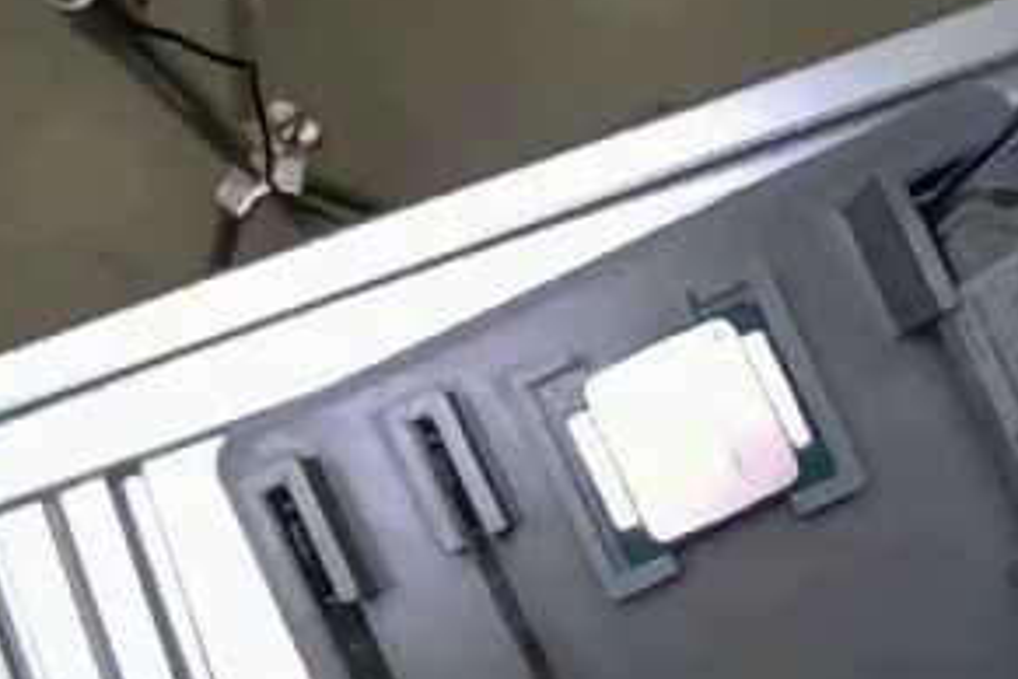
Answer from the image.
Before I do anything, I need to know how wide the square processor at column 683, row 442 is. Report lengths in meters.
Just about 0.049 meters.
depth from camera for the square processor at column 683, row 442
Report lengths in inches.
Around 12.2 inches.
